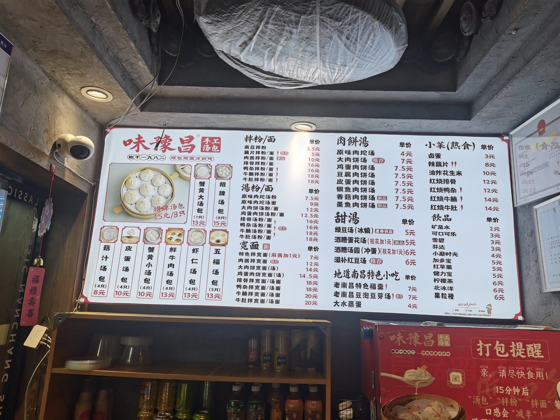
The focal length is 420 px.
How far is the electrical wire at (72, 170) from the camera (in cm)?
157.1
